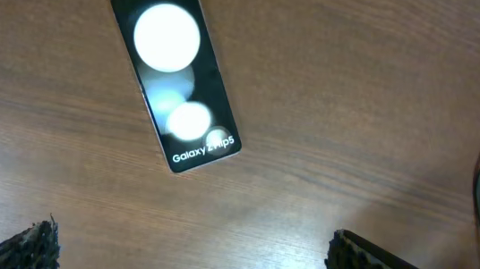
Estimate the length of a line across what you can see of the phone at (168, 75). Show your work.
Real size: about 7.1 cm
Opposite edges: (140, 85), (216, 59)
Size in the image = sqrt((216 - 140)^2 + (85 - 59)^2) = 80 px
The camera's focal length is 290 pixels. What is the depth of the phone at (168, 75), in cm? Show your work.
Distance from the camera = focal length * real size / size in the image = 290 * 7.1 / 80 = 25.7 cm
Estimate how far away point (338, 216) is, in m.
0.31
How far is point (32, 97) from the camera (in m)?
0.25
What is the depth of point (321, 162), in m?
0.29
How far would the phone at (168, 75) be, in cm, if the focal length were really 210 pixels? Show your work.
Distance from the camera = focal length * real size / size in the image = 210 * 7.1 / 80 = 18.6 cm
